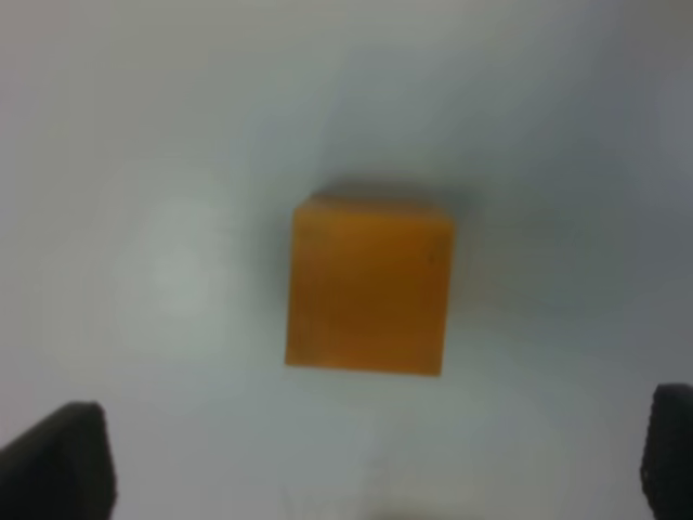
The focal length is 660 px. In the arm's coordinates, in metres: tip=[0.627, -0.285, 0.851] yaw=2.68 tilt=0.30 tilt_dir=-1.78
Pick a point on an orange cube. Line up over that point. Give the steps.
Orange cube: pixel (368, 286)
Going straight down, the gripper lands at: (366, 357)
Gap right in the image ~ 0.000 m
Gap up in the image ~ 0.018 m
Image right, in the arm's axes = (cos(yaw), sin(yaw)) = (cos(2.68), sin(2.68)) = (-0.895, 0.445)
Image up, in the arm's axes = (-sin(yaw), cos(yaw)) = (-0.445, -0.895)
Move = gap right * image right + gap up * image up = 0.000 * (-0.895, 0.445) + 0.018 * (-0.445, -0.895) = (-0.008, -0.016) m
New position = tip + move = (0.627, -0.285) + (-0.008, -0.016) = (0.619, -0.301) m
Distance to move = sqrt((-0.008)**2 + (-0.016)**2) = 0.018 m
Lined up before moving (within 0.02 m)? 0.018 < 0.02, so yes
